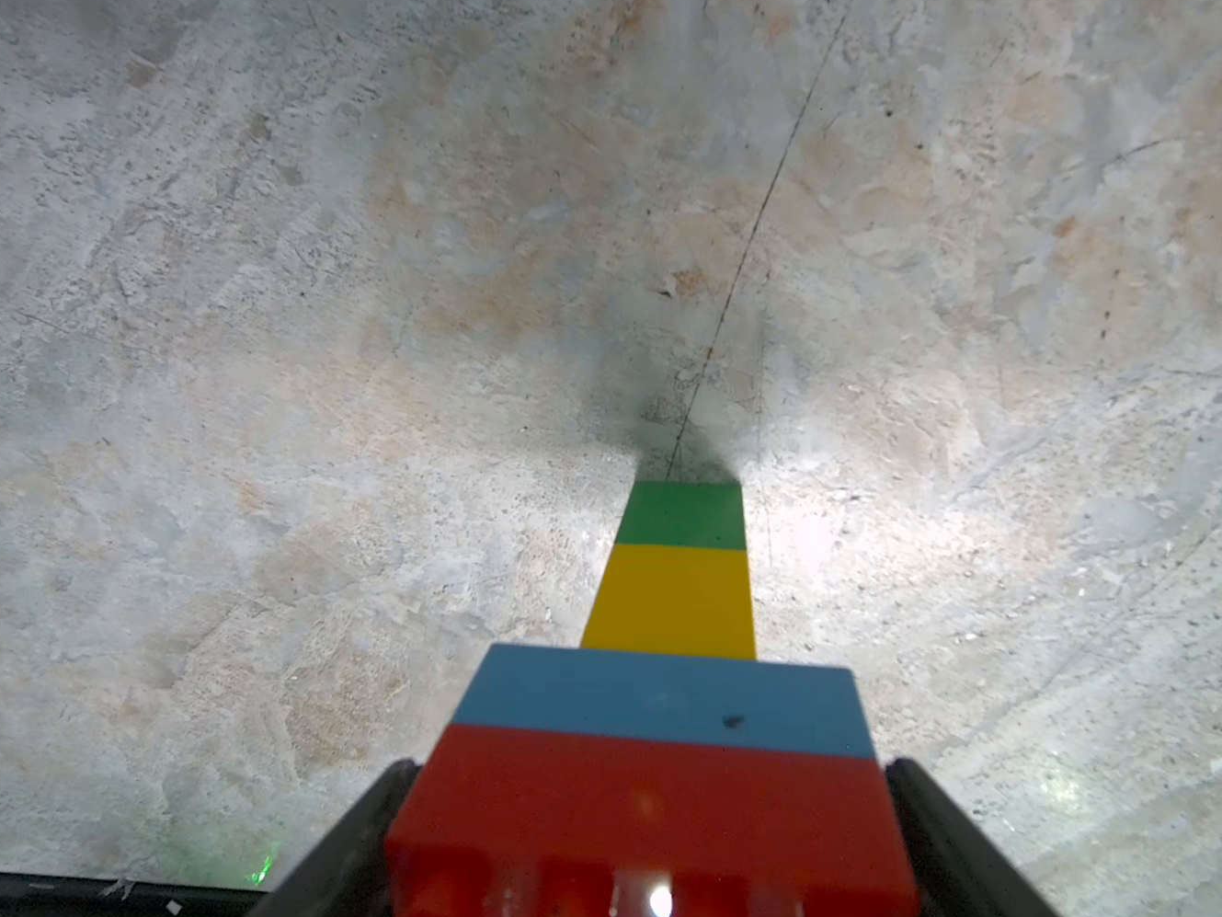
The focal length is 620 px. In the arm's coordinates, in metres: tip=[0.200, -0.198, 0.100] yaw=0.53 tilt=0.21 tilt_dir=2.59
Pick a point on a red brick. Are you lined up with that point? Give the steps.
Red brick: at (646, 813)
Going straight down, the gripper lands at: (653, 783)
Gap right in the image ~ 0.001 m
Gap up in the image ~ 0.012 m (as if seen from straight overhead; perspective puts the point's pixel below the landing spot)
Image right, in the arm's axes = (cos(yaw), sin(yaw)) = (cos(0.53), sin(0.53)) = (0.863, 0.506)
Image up, in the arm's axes = (-sin(yaw), cos(yaw)) = (-0.506, 0.863)
Move = gap right * image right + gap up * image up = 0.001 * (0.863, 0.506) + 0.012 * (-0.506, 0.863) = (-0.005, 0.011) m
New position = tip + move = (0.200, -0.198) + (-0.005, 0.011) = (0.195, -0.187) m
Distance to move = sqrt((-0.005)**2 + 0.011**2) = 0.012 m
Lined up (within 0.02 m)? 0.012 < 0.02, so yes
